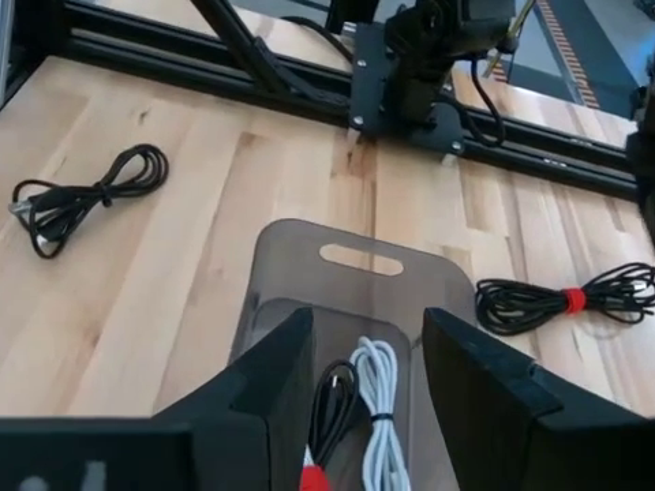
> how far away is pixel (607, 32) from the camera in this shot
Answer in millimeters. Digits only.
2959
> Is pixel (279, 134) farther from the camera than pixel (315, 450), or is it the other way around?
pixel (279, 134)
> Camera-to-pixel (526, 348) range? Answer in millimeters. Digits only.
359
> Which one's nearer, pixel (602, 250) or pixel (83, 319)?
pixel (83, 319)
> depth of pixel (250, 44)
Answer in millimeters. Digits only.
413
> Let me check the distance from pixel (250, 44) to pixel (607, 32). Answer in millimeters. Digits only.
3467
